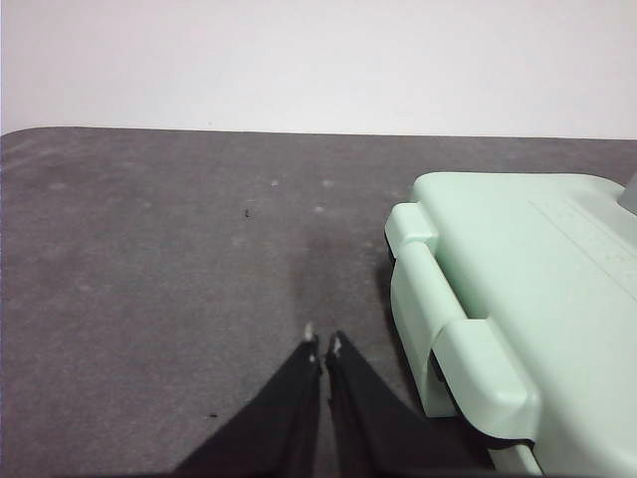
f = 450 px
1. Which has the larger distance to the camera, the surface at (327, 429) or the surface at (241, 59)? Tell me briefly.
Farther: the surface at (241, 59)
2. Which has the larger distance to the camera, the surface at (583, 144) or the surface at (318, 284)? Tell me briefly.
Farther: the surface at (583, 144)
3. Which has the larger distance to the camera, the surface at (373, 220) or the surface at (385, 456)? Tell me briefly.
Farther: the surface at (373, 220)
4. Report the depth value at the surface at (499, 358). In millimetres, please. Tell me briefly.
192 millimeters, roughly.
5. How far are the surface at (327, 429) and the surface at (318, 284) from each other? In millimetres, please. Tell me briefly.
approx 133 millimeters
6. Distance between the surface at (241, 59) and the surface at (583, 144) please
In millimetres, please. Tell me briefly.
Roughly 543 millimeters.
